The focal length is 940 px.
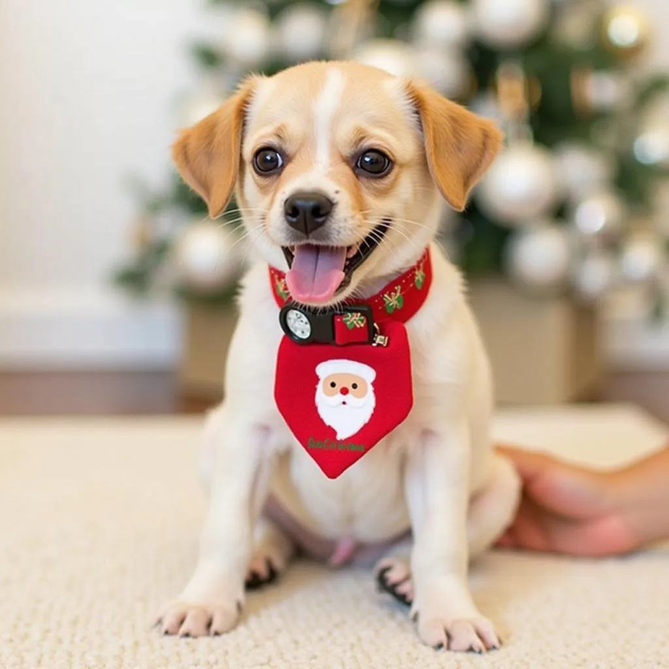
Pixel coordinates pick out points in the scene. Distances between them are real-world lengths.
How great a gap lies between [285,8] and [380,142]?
204cm

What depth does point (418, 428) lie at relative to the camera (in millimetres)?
1276

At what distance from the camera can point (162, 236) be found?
3.39 meters

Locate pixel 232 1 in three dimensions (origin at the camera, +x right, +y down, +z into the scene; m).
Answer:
(-0.34, -1.13, 3.18)

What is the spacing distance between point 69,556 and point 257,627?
0.44 metres

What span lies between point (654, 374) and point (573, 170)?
113 centimetres

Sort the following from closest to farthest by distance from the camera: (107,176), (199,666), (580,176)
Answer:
(199,666) < (580,176) < (107,176)

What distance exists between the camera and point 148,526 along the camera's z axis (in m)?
1.71

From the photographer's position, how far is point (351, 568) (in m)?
1.51

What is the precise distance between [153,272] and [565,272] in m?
1.49

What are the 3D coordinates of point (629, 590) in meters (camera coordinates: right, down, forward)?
(0.45, 0.39, 1.42)

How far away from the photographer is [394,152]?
49.6 inches

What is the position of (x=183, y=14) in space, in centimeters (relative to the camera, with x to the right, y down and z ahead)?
(-57, -122, 357)

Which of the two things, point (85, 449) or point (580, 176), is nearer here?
point (85, 449)

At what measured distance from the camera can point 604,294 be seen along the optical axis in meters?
2.90

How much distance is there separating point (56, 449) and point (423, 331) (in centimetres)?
130

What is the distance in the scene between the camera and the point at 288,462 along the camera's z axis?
1.36 m

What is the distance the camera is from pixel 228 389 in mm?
1319

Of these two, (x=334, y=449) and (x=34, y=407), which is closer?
(x=334, y=449)

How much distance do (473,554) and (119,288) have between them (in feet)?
7.88

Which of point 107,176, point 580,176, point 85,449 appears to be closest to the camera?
point 85,449

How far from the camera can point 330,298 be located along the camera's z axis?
117 cm

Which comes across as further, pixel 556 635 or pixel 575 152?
pixel 575 152
